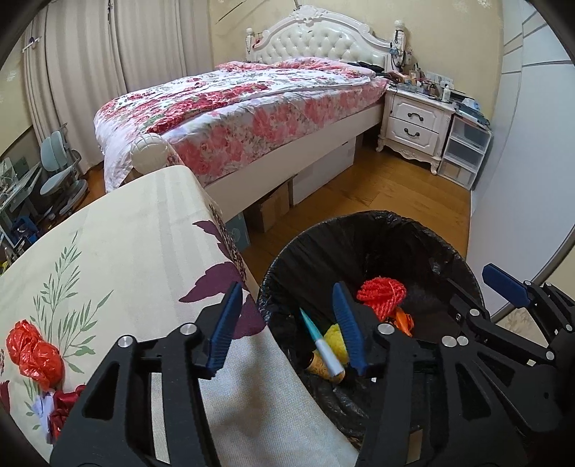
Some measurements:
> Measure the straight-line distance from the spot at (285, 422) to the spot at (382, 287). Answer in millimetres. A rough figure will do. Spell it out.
two hundred twenty-one millimetres
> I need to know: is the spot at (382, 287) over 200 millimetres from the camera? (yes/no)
yes
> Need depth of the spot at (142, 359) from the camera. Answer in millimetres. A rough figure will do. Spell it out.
sixty-two millimetres
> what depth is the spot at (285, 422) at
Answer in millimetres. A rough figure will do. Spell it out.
eighty-eight millimetres
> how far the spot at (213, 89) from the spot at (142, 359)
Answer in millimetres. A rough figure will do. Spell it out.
nine hundred twenty millimetres
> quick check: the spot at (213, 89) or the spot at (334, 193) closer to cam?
the spot at (213, 89)
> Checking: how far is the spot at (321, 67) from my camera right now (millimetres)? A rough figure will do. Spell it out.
one thousand three hundred eight millimetres
